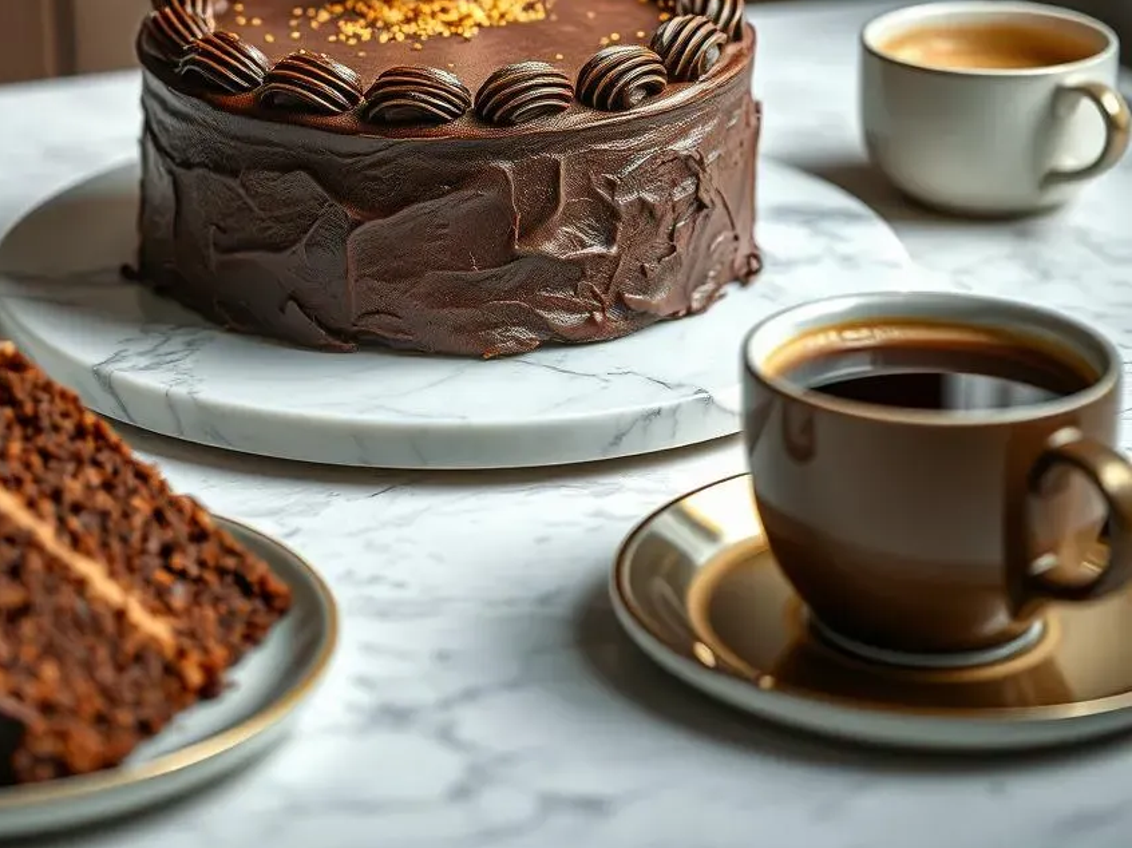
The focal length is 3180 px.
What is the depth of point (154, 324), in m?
0.913
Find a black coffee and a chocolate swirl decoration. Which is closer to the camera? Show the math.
Black coffee: at (930, 365), depth ≈ 75.0 cm
Chocolate swirl decoration: at (312, 86), depth ≈ 87.6 cm
Depths: 75.0 < 87.6
Closer: black coffee
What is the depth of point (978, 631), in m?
0.725
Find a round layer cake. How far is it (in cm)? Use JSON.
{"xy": [450, 141], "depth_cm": 86.4}
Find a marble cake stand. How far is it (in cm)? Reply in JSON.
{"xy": [408, 392], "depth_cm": 86.0}
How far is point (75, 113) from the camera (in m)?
1.161
